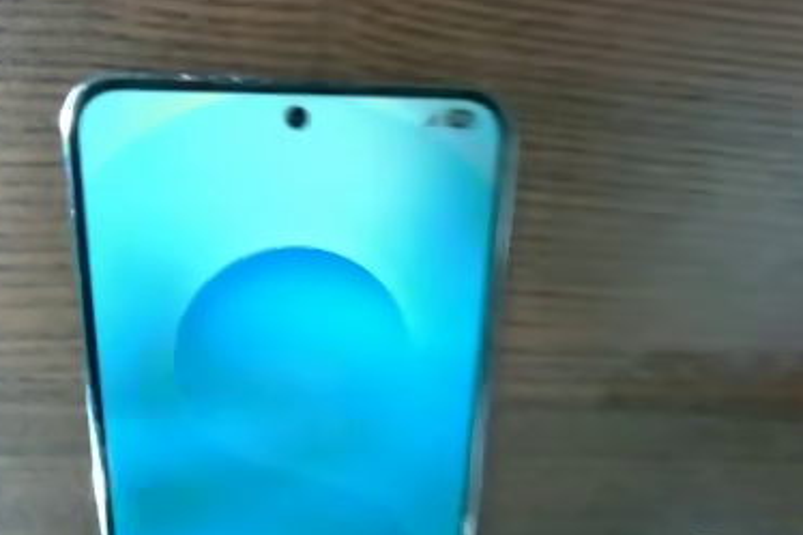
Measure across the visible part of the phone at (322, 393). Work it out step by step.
Actual size ≈ 7.1 cm
Edge pixels: (89, 393), (486, 393)
Apparent size = 486 − 89 = 397 px
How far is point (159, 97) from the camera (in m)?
0.106
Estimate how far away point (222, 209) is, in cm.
11.2
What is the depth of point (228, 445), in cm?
12.5
